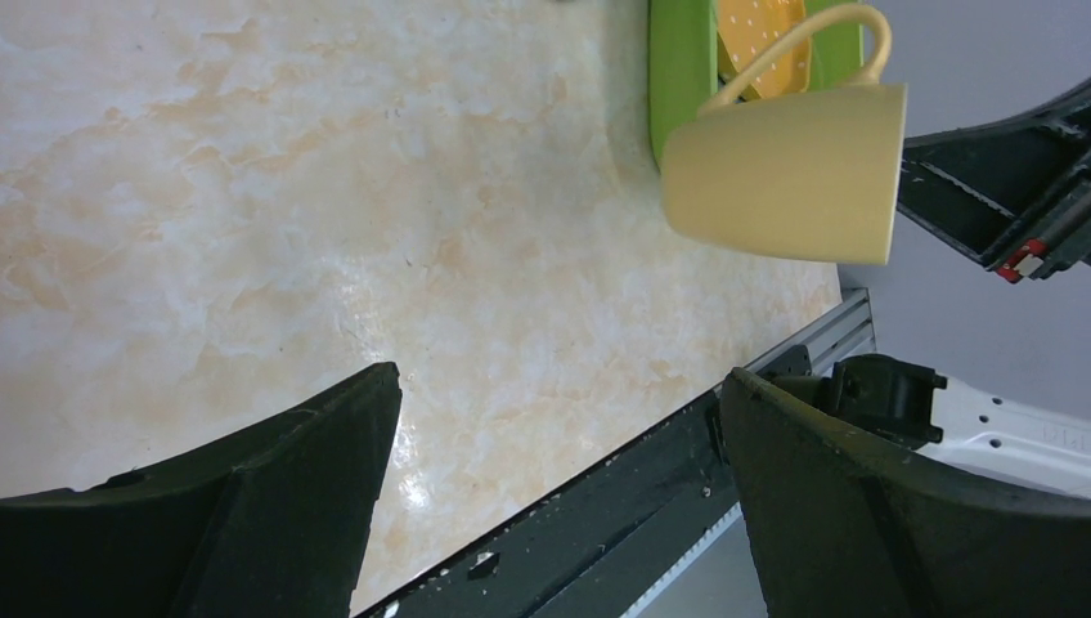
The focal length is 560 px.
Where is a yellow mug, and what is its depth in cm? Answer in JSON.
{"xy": [782, 164], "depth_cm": 24.3}
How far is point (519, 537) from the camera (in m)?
0.369
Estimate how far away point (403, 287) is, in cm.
32.5
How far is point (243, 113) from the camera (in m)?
0.273
